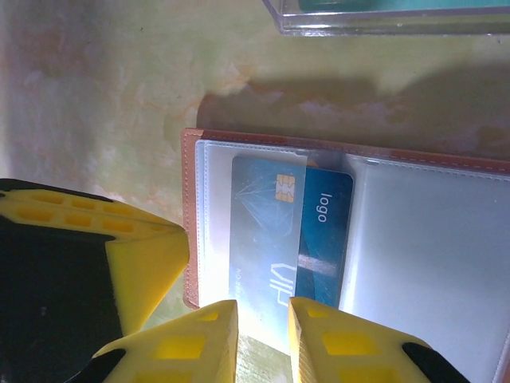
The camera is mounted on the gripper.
Where, left or right, would the holder near (382,20) be in a left-right mirrored copy of the picture? left
If someone accidentally deleted half the image and the part of the holder near (382,20) vanished, which half went, left or right? right
